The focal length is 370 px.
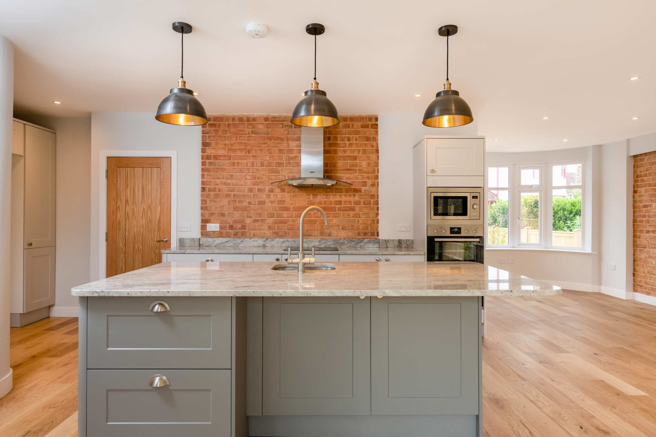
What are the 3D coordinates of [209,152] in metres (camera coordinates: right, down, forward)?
(-1.42, -0.80, 4.49)

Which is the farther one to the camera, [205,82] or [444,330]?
[205,82]

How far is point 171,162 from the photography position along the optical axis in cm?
448

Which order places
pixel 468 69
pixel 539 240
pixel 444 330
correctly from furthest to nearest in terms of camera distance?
pixel 539 240, pixel 468 69, pixel 444 330

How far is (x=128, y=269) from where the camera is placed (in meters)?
4.43

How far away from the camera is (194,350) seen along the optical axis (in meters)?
1.69

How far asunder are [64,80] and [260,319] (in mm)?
3121

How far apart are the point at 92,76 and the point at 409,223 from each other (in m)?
3.53

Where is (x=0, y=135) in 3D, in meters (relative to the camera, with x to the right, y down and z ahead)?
(-2.24, -0.57, 2.56)

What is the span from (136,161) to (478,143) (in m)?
3.89

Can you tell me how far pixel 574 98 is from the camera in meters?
3.82

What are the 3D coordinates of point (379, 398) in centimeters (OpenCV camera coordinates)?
(27, 94, 195)

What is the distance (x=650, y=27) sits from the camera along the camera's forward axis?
245 centimetres

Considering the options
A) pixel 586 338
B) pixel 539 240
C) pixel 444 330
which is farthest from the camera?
pixel 539 240

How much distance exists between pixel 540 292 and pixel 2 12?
3.37 m

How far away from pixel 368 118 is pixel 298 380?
3315 mm

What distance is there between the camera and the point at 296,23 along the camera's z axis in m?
2.43

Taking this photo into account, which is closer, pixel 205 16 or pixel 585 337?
pixel 205 16

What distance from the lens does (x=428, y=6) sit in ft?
7.32

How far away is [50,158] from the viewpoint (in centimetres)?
458

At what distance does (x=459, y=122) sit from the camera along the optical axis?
245 cm

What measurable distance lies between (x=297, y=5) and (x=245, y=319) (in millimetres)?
1829

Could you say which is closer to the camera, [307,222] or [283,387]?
[283,387]
